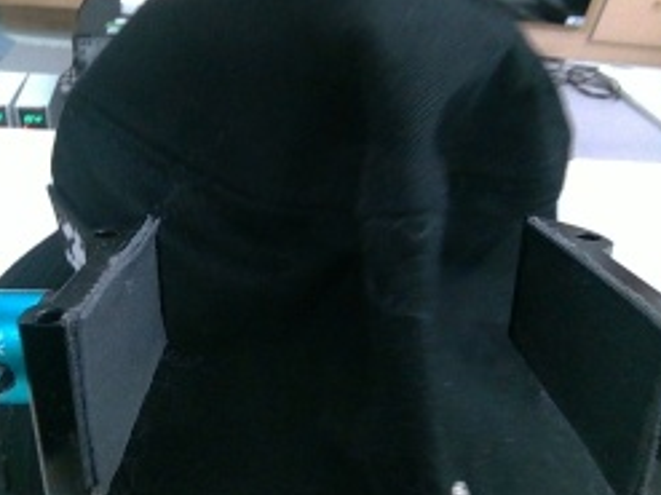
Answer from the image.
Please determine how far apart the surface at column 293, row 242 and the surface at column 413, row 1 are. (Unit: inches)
~2.0in
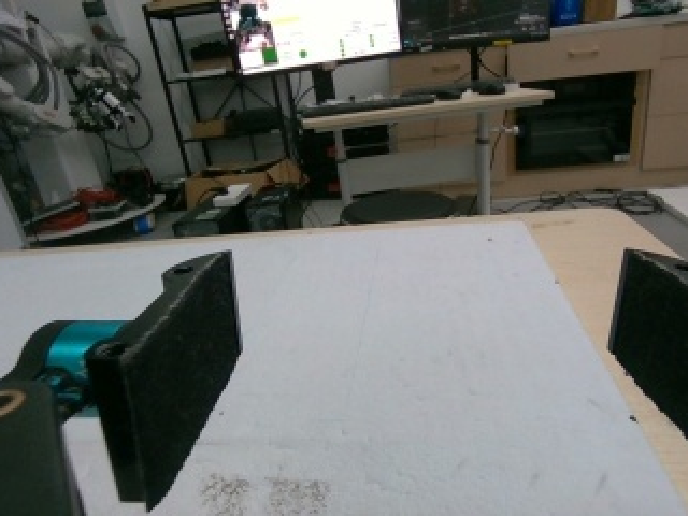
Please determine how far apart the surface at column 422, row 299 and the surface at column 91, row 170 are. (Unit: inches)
~131.2in
